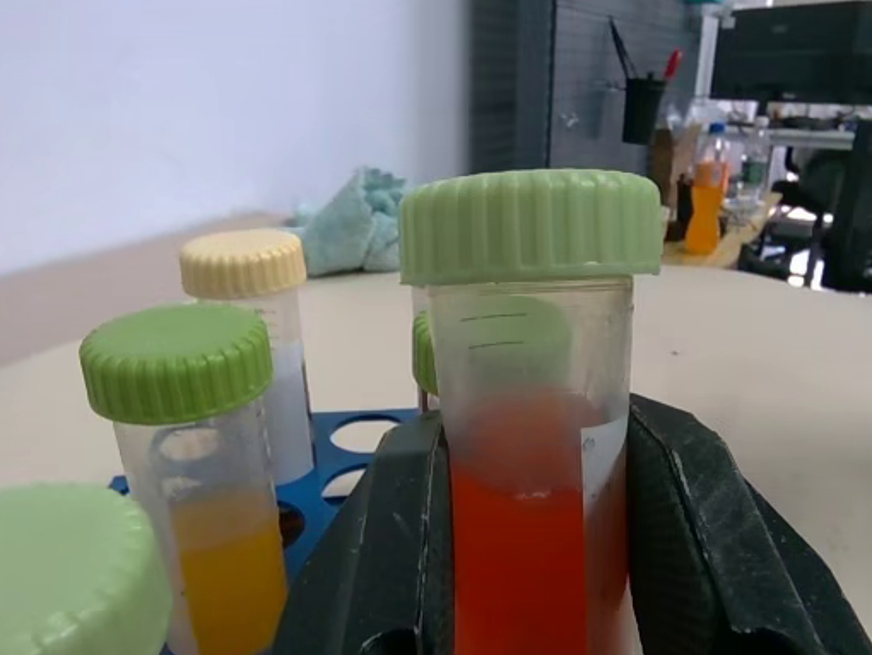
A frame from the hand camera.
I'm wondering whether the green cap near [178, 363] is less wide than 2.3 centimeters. Nope
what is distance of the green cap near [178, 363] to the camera 123 millimeters
